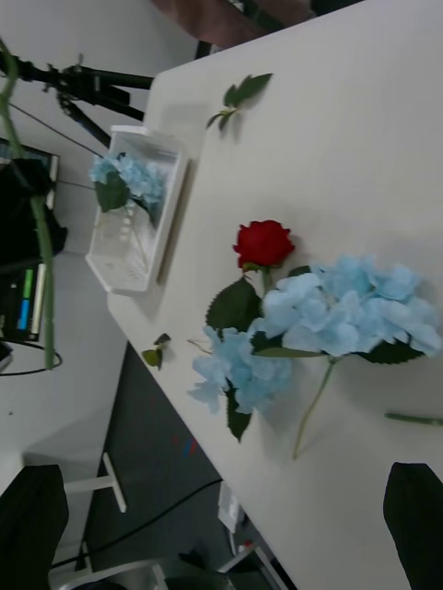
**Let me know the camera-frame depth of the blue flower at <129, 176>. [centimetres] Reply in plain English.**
Measured from the camera, the blue flower at <129, 176> is 81 centimetres away.

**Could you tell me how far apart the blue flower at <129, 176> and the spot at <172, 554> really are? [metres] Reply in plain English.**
A string stretched from the blue flower at <129, 176> to the spot at <172, 554> would measure 2.33 metres.

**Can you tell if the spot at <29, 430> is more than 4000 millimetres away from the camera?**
No

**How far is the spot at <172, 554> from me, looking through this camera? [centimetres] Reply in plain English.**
The spot at <172, 554> is at a depth of 221 centimetres.

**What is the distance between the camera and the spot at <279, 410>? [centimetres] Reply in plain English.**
The spot at <279, 410> has a depth from the camera of 52 centimetres.

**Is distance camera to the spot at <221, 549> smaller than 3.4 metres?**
Yes

